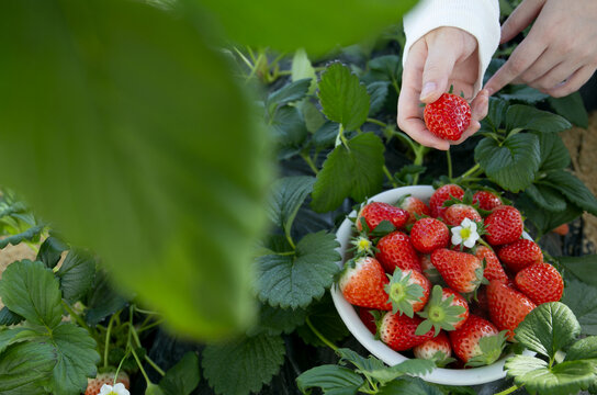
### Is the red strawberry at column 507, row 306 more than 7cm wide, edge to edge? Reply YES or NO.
NO.

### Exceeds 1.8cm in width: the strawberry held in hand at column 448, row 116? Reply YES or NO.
YES.

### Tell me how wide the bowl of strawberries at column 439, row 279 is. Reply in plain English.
Around 19.4cm across.

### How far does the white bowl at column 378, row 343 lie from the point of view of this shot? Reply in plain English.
Roughly 66.2cm from the viewpoint.

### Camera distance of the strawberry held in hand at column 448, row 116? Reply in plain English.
70.6cm or so.

